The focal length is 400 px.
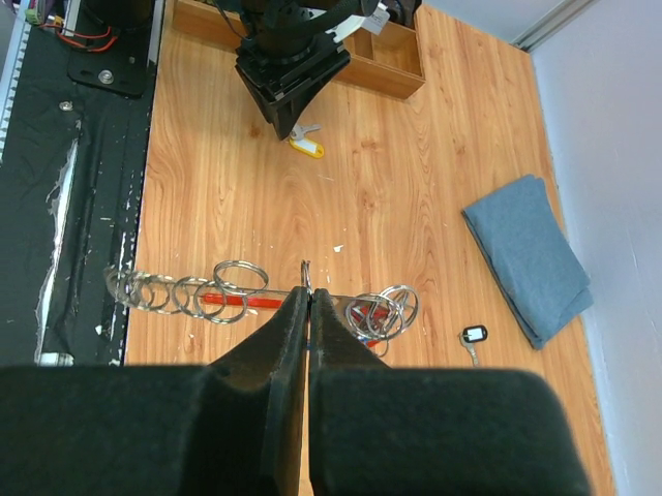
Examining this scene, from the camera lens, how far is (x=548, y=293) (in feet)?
2.069

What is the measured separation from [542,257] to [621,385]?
244 mm

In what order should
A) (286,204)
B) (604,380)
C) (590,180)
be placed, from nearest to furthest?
1. (286,204)
2. (604,380)
3. (590,180)

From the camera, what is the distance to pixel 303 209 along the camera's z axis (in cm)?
49.2

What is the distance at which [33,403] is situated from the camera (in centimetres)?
3.2

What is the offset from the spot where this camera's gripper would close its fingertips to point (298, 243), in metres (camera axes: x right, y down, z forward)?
(-0.028, -0.022, 0.328)

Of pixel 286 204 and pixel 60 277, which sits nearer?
pixel 60 277

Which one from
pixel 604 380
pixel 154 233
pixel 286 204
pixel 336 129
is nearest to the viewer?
pixel 154 233

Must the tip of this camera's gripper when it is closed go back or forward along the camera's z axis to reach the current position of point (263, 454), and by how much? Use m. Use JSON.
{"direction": "back", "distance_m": 0.092}

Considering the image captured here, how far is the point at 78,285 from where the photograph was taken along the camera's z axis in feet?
1.189

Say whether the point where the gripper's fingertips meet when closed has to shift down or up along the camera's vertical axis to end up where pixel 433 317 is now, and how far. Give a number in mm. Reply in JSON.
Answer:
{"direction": "down", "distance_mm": 78}

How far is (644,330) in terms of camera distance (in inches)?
24.78

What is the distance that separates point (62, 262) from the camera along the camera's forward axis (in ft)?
1.184

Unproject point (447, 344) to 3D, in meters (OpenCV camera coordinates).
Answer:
(0.161, 0.134, 0.541)

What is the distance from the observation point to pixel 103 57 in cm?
42.2

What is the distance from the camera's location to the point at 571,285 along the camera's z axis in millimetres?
667

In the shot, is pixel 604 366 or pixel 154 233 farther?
pixel 604 366

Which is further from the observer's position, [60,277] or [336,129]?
[336,129]

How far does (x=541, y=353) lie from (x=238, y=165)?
0.533m

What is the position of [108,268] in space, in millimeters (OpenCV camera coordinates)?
(-208, 21, 378)

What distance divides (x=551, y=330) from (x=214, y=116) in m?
0.559

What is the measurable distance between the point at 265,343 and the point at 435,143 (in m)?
0.604

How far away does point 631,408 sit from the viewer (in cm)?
63.4

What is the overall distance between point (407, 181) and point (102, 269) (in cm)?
40.5

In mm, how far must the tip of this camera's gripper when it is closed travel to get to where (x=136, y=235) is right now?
312

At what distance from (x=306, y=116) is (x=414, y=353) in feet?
1.114

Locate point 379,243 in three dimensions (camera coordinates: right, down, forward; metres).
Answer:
(0.068, -0.003, 0.533)
